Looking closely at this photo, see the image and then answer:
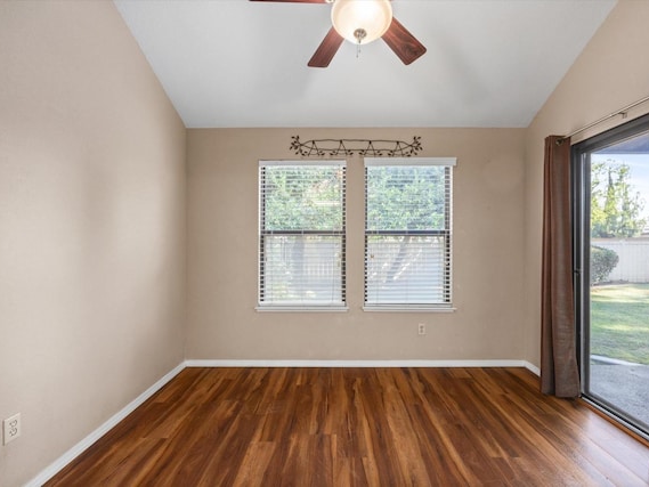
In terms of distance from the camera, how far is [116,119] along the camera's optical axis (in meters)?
2.56

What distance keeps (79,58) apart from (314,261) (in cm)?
248

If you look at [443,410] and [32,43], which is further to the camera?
[443,410]

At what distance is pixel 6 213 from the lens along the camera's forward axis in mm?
1712

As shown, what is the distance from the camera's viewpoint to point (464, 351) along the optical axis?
3.59m

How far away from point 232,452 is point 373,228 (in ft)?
7.79

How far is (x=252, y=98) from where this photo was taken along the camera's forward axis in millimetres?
3322

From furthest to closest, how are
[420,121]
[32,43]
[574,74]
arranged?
1. [420,121]
2. [574,74]
3. [32,43]

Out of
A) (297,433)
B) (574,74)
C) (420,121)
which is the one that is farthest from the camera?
(420,121)

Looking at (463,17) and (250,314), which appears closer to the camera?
(463,17)

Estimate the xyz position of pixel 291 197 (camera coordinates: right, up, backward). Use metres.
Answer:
(-0.35, 0.49, -3.69)

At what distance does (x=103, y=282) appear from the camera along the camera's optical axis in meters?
2.42

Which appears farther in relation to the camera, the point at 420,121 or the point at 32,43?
the point at 420,121

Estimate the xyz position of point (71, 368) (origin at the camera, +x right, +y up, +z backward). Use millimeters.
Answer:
(-1537, -763, -2126)

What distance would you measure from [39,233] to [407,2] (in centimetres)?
279

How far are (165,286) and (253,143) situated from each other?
1.72m

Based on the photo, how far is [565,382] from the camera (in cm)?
278

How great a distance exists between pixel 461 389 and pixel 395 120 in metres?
2.70

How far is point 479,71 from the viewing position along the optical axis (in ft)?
9.73

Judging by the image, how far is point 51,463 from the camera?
199cm

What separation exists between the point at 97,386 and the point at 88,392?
8 cm

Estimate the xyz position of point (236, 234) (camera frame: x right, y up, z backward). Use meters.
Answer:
(-0.94, 0.10, -3.70)

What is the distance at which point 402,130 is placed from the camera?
11.9ft
